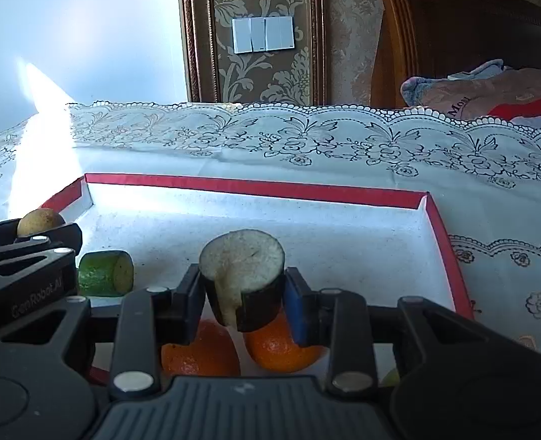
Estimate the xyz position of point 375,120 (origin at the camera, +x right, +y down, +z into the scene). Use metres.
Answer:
(0.157, -0.143, 0.521)

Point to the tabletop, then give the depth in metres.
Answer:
(305, 151), 0.443 metres

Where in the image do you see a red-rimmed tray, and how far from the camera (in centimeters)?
(254, 186), 30.7 centimeters

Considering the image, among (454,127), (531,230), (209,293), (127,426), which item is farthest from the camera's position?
(454,127)

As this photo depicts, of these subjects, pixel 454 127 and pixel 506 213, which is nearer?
pixel 506 213

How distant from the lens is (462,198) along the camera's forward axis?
334mm

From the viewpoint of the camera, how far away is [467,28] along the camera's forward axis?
3.853 ft

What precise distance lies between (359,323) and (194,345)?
10.1 cm

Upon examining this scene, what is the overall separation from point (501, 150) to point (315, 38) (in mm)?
680

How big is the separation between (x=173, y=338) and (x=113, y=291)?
0.484ft

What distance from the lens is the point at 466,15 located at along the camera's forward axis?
1.162 metres

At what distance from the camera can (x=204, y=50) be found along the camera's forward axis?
2.653ft

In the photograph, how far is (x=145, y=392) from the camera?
5.7 cm

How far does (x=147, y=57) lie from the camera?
31.67 inches

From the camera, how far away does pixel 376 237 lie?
11.32 inches

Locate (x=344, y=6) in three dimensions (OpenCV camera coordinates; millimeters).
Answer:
(236, -639, 991)

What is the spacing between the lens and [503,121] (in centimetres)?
49.4

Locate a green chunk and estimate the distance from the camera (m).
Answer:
(106, 273), 0.221 m

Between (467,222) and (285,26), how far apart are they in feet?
2.548

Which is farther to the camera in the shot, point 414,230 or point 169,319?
point 414,230
